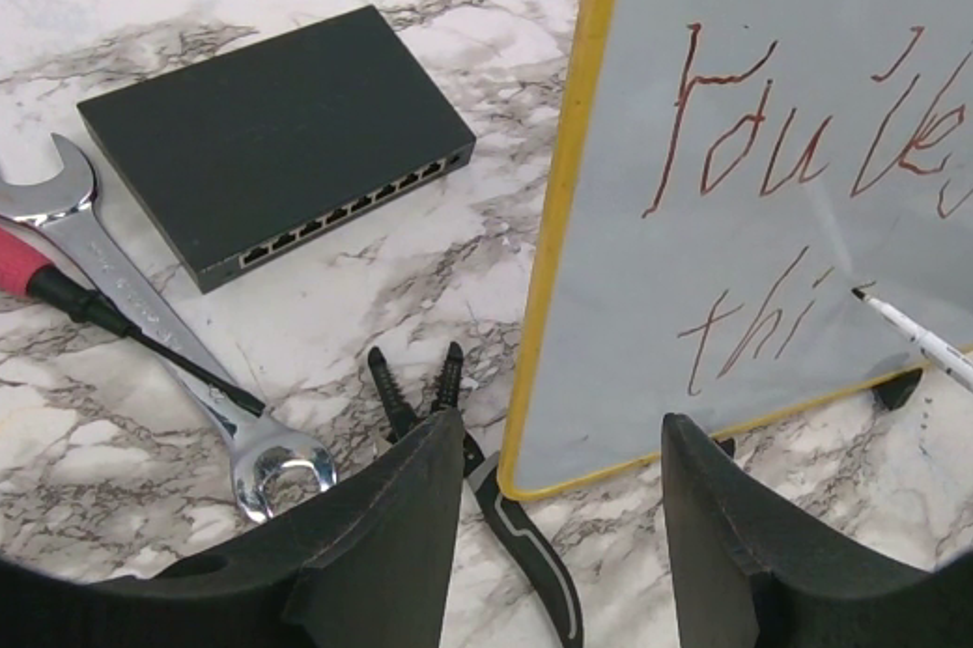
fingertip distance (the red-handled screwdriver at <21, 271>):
11.3in
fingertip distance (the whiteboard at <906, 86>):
5.8in
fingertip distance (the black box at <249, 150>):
11.1in
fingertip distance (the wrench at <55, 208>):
12.2in
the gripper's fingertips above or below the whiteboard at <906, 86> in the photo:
below
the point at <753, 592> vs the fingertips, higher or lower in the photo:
lower
